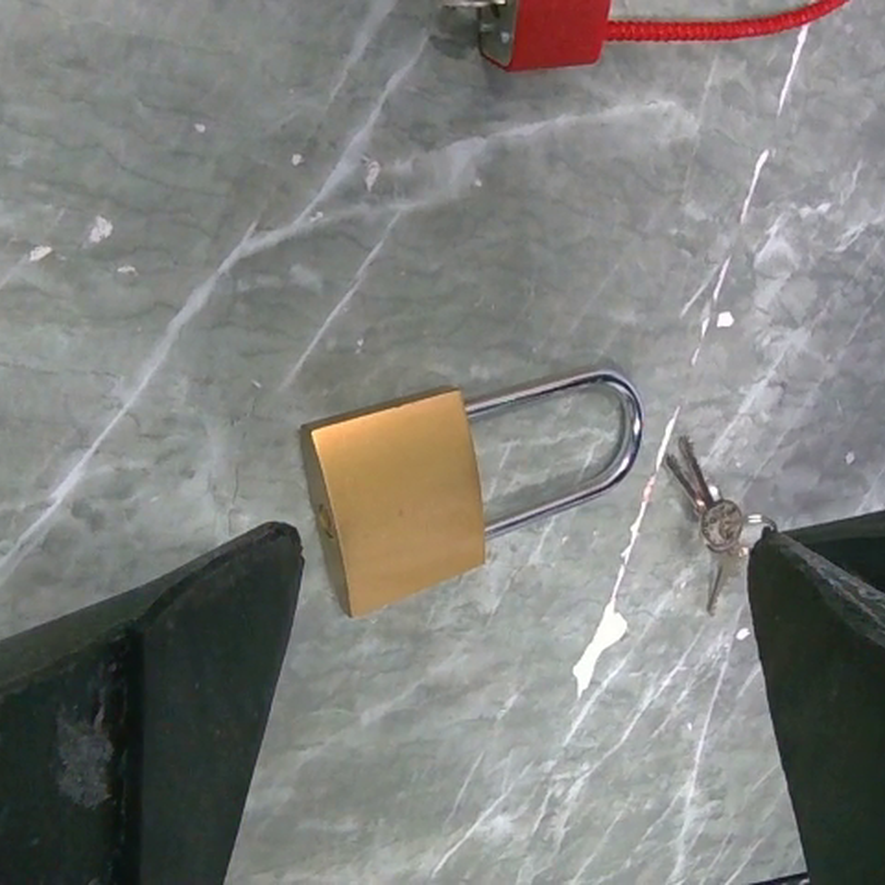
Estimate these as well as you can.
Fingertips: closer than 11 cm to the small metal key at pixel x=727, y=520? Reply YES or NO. NO
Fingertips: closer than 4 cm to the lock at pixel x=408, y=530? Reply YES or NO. NO
